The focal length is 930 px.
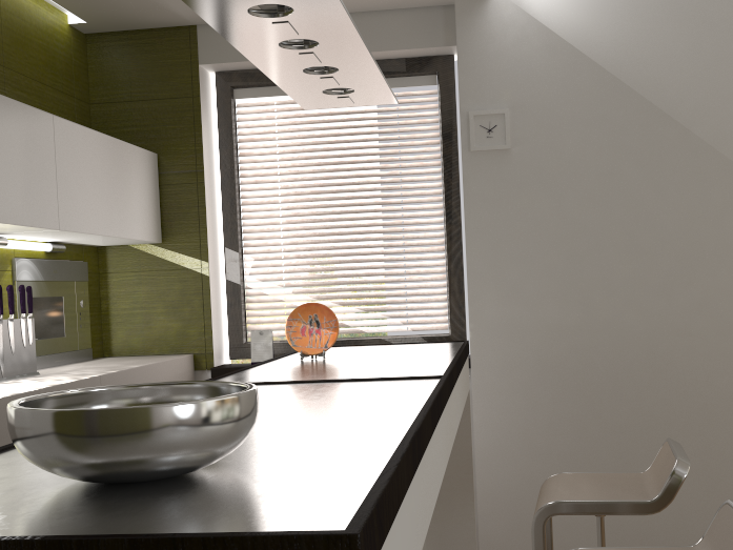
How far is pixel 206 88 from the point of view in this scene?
4682 millimetres

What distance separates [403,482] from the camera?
47.4 inches

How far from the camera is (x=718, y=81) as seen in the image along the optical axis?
13.5ft

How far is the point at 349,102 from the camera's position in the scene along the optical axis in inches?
124

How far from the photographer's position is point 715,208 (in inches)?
162

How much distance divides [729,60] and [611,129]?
0.59m

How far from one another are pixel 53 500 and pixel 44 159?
259cm

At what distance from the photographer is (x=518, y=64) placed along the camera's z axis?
4246mm

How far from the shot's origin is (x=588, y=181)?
4.20m

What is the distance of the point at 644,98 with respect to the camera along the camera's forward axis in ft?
13.7

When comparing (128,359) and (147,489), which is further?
(128,359)

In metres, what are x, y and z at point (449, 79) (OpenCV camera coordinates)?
(0.40, -0.95, 4.56)

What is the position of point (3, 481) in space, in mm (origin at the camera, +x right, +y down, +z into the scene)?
(-470, 267, 1216)

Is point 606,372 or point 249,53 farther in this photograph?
point 606,372

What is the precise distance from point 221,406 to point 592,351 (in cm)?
330

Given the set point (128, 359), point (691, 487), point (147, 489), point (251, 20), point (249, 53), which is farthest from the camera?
point (128, 359)

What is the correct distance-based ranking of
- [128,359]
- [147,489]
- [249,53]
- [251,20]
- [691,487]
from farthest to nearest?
1. [128,359]
2. [691,487]
3. [249,53]
4. [251,20]
5. [147,489]

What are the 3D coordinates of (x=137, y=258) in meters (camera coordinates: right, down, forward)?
(-1.12, -0.08, 4.61)

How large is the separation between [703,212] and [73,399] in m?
3.43

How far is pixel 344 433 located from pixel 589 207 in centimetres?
297

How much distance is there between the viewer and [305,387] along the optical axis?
2.23m

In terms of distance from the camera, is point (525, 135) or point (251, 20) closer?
point (251, 20)

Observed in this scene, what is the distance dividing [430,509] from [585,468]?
2.72 metres
